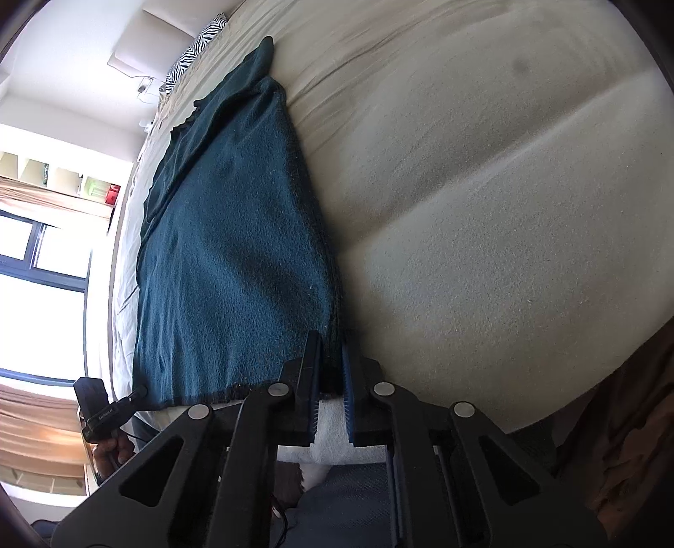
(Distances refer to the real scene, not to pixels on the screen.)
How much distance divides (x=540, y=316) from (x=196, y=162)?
44.0 centimetres

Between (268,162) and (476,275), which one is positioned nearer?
(476,275)

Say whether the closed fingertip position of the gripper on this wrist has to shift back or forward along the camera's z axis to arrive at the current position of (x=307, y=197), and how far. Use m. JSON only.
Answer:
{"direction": "forward", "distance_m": 0.049}

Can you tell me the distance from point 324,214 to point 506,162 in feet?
0.391

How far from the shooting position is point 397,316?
0.428 feet

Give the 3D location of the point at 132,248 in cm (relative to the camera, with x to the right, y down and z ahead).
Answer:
(-55.0, -6.5, 58.0)

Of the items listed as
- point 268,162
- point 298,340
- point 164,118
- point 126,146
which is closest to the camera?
point 298,340

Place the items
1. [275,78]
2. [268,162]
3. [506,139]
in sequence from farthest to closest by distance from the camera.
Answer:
[275,78]
[268,162]
[506,139]

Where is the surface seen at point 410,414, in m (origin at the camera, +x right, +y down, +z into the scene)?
(0.024, 0.042, 0.066)

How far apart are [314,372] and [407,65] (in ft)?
0.729

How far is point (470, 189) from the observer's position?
0.379 feet

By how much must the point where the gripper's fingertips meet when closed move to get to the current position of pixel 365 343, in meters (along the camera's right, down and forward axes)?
(0.019, 0.003, 0.009)

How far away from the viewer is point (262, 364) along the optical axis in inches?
6.72

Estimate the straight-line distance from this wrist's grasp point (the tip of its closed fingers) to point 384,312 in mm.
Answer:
32

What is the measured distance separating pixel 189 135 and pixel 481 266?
0.519 metres

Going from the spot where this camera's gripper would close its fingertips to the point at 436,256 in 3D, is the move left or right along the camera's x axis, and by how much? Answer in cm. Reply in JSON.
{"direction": "right", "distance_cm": 5.2}

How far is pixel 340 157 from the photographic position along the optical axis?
6.98 inches

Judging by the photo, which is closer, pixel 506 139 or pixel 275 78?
pixel 506 139

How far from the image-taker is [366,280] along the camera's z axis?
14.5 centimetres

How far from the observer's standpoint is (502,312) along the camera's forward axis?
97mm

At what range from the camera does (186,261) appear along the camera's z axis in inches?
11.25

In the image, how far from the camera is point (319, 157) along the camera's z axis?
190 millimetres

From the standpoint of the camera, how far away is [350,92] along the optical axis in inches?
7.45

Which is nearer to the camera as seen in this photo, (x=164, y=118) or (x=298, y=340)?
(x=298, y=340)

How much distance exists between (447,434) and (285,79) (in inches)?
14.34

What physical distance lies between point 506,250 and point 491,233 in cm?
1.1

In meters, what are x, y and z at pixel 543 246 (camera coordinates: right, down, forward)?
(0.096, -0.011, 0.088)
